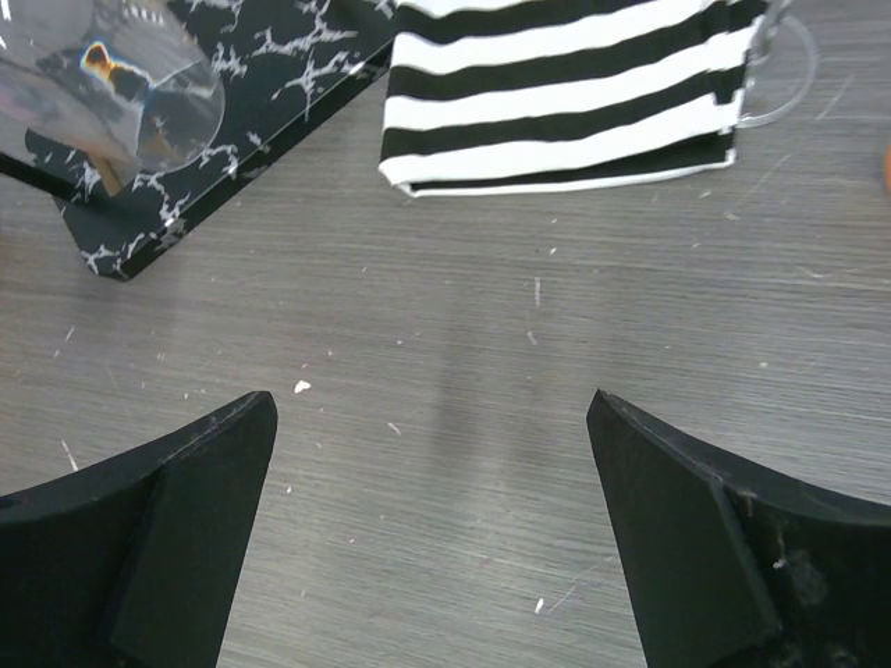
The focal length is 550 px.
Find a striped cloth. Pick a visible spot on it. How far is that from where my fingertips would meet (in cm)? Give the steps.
Where the fingertips would meet: at (430, 406), depth ~ 14.9 cm
Striped cloth: at (518, 96), depth ~ 31.5 cm
Ahead = object depth - fingertip depth = 31.5 - 14.9 = 16.6 cm
Right of the fingertips ~ 4.9 cm
Down from the fingertips ~ -15.9 cm
Straight-line distance = sqrt(ahead**2 + right**2 + down**2) = sqrt(16.6**2 + 4.9**2 + (-15.9)**2) = 23.5 cm
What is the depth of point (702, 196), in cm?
29.5
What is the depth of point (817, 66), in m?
0.288
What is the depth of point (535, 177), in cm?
31.2
